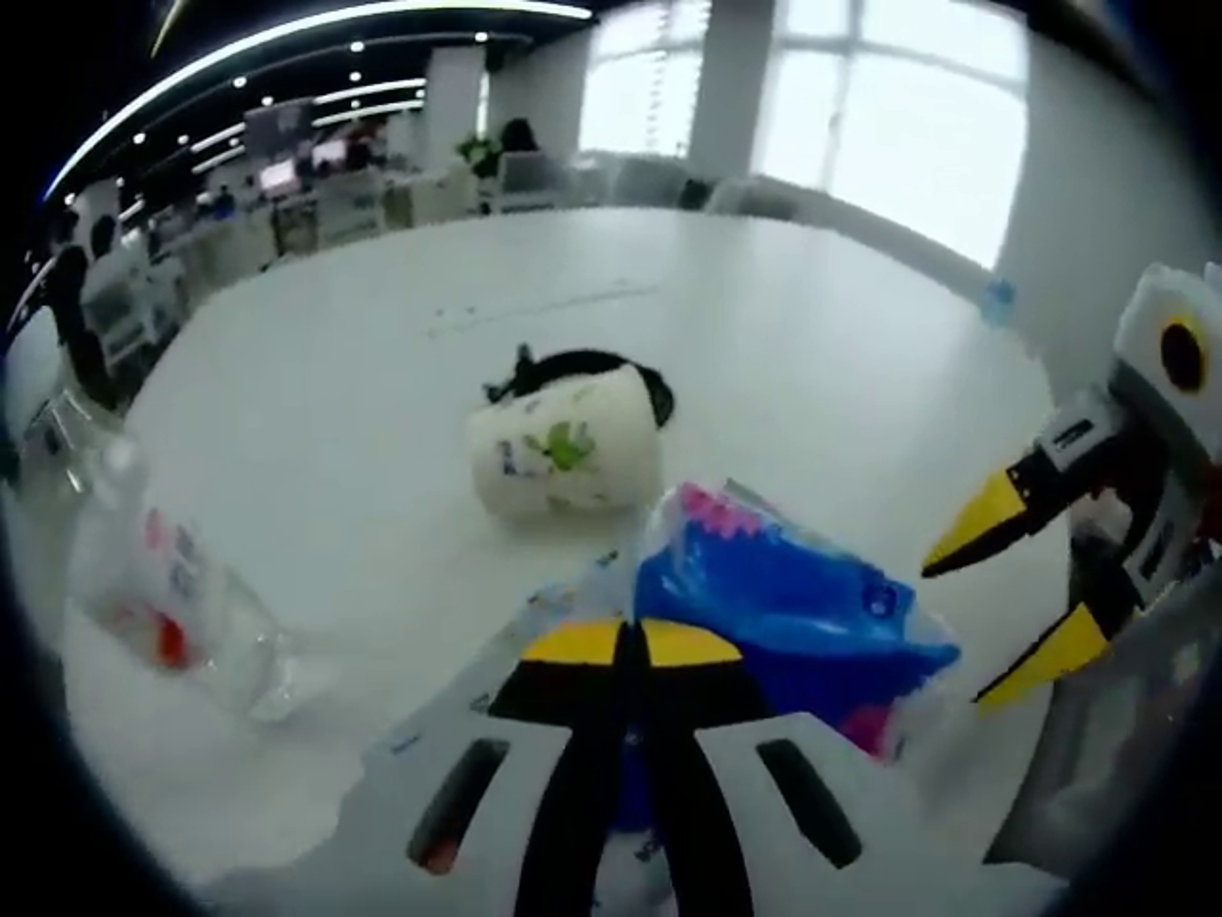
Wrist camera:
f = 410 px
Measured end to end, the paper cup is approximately 83 mm.
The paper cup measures 58 mm across.
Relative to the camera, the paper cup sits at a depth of 171 mm.
